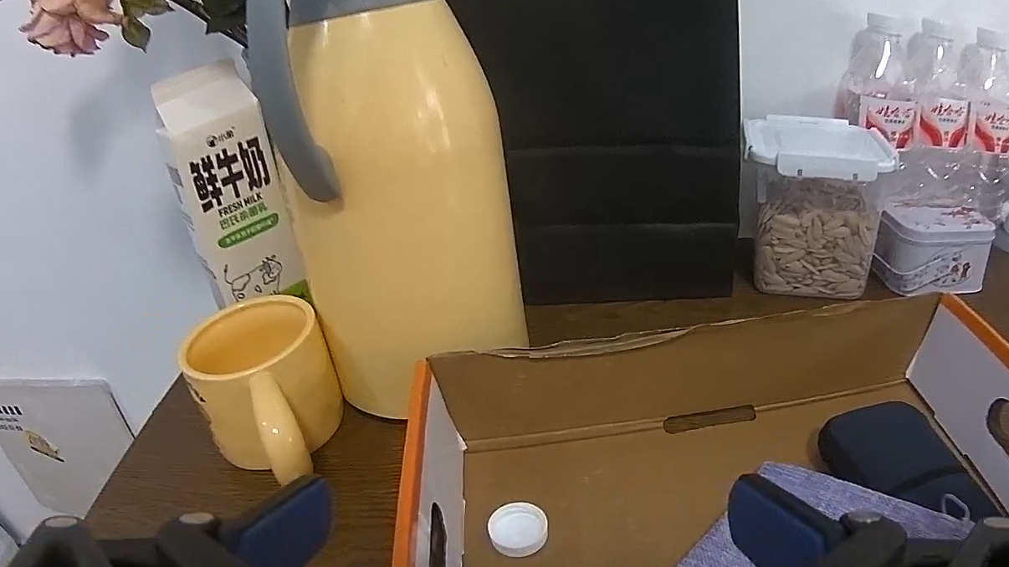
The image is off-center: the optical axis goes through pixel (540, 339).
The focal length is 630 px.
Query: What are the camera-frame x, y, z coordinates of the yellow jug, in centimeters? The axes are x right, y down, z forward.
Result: (-8.3, -12.4, 29.8)
